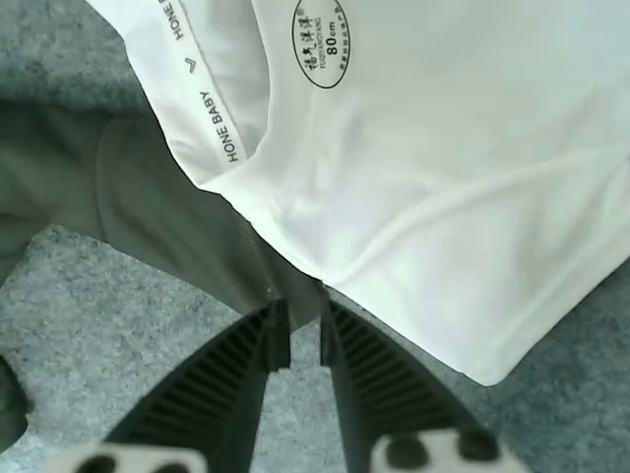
[request] Point [53, 435] — depth in metres? Number only.
[reply] 0.24
[request] Point [452, 350] — depth in metres? Number only.
[reply] 0.22
[request] Point [149, 218] — depth in metres? Number only.
[reply] 0.17
[request] Point [505, 378] — depth in metres? Number only.
[reply] 0.23
